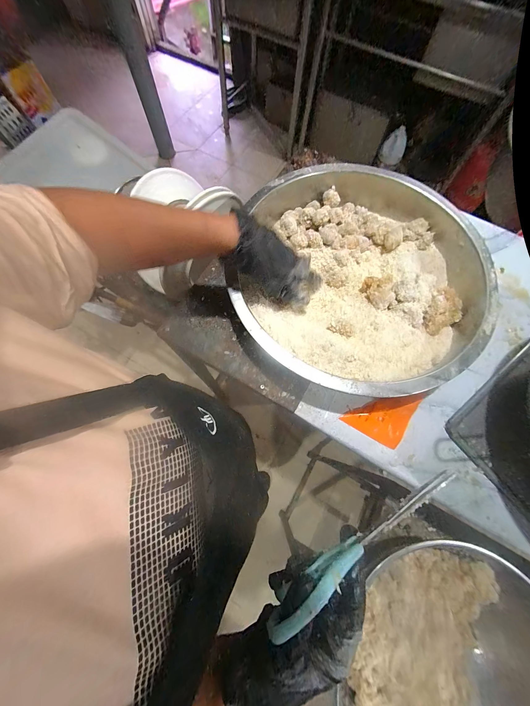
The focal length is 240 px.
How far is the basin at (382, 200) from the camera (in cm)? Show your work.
Endpoints: (228, 291), (498, 291)
Actual size ≈ 41.5 cm
Size in the image = 498 - 228 = 270 px
Depth = focal length * actual size / size in the image = 240 * 41.5 / 270 = 36.9 cm
